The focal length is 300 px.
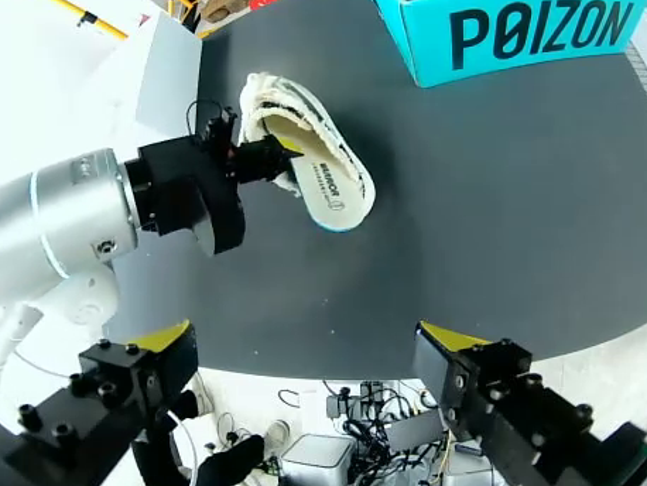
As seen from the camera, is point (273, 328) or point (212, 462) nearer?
point (273, 328)

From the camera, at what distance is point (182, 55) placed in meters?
0.459

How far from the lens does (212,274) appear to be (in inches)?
17.43

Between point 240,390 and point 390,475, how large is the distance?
82.9 centimetres

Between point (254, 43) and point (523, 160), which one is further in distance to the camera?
point (254, 43)

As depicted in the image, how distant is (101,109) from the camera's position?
1.946 feet

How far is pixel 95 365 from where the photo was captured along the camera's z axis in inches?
2.40

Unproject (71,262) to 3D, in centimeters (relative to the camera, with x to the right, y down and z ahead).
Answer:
(-19.4, 1.9, 16.9)

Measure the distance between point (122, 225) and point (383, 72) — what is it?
36.7 cm

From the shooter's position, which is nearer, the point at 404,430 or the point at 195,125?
the point at 195,125

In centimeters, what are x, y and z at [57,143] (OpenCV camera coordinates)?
(-123.4, -44.4, 90.7)

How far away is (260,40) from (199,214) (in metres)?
0.417

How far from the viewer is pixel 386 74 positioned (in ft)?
1.169

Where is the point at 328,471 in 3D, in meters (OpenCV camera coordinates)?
(0.029, 0.773, 0.788)

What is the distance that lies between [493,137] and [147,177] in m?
0.370

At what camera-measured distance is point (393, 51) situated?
0.354 meters

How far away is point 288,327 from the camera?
0.387 meters

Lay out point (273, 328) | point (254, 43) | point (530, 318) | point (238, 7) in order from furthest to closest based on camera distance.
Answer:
point (238, 7) → point (254, 43) → point (273, 328) → point (530, 318)

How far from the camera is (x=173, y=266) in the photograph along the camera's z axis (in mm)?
480

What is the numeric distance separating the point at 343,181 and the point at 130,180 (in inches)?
8.55

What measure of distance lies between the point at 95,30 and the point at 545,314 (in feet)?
8.033

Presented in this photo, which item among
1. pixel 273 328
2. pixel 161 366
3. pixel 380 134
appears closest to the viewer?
pixel 161 366

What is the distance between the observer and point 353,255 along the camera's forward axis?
0.361 metres
